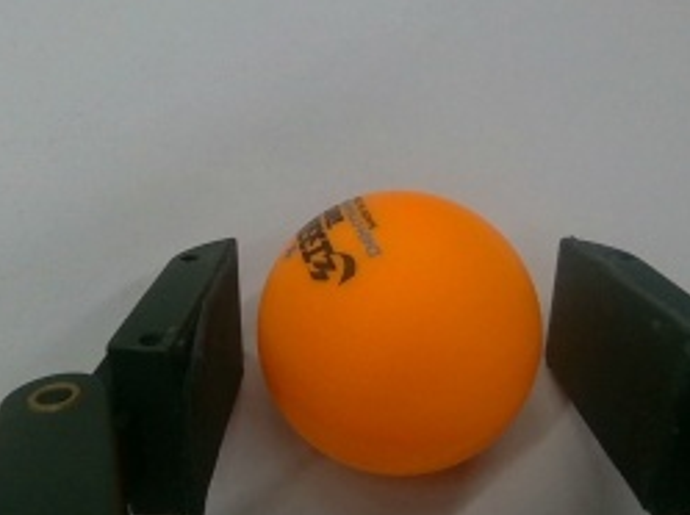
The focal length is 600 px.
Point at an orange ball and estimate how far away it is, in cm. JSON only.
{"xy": [400, 330], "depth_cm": 7.2}
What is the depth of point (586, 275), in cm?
8.4
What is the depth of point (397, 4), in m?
0.153
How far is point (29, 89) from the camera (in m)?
0.141
